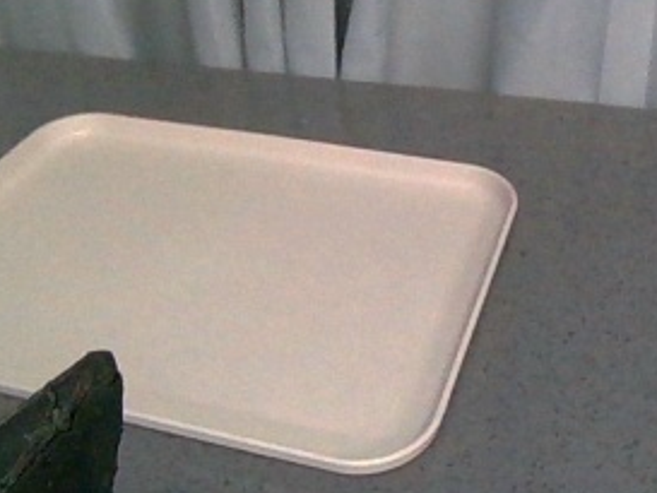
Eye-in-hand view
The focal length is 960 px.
the surface at (501, 354) camera distance (m): 0.449
the surface at (275, 203) camera distance (m): 0.567
the surface at (217, 92) camera distance (m): 0.688
the surface at (1, 42) camera distance (m): 0.793
